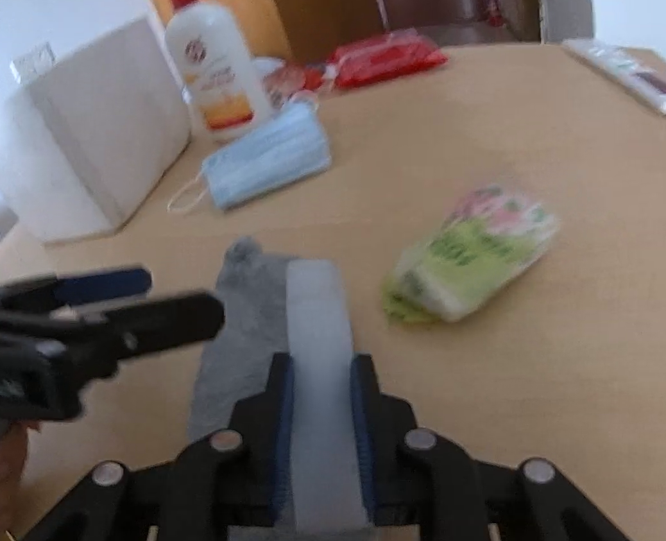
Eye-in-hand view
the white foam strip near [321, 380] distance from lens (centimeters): 11.9
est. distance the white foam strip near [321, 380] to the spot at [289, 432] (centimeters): 3.0
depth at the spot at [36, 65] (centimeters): 94.6
